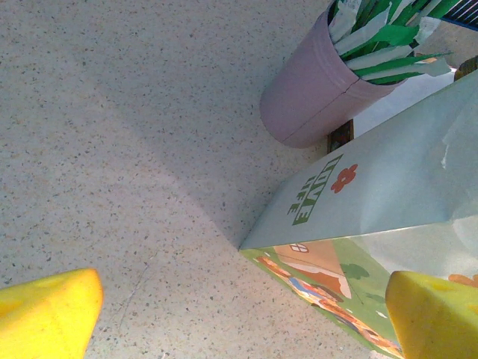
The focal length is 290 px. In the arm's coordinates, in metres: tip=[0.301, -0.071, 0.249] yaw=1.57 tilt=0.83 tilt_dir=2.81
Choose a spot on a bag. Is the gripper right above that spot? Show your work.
Bag: pixel (373, 188)
Spot straight below the gripper: (169, 274)
Offset right in the picture ≈ 0.091 m
Offset up in the picture ≈ 0.050 m
Picture right, in the arm's axes = (cos(yaw), sin(yaw)) = (cos(1.57), sin(1.57)) = (0.001, 1.000)
Picture up, in the arm's axes = (-sin(yaw), cos(yaw)) = (-1.000, 0.001)
Move = offset right × picture right + offset up × picture up = 0.091 × (0.001, 1.000) + 0.050 × (-1.000, 0.001) = (-0.050, 0.091) m
Target = tip + move = (0.301, -0.071) + (-0.050, 0.091) = (0.251, 0.020) m
Distance to move = √((-0.050)² + 0.091²) = 0.104 m
Lined up (within 0.02 m)? 0.104 ≥ 0.02, so no
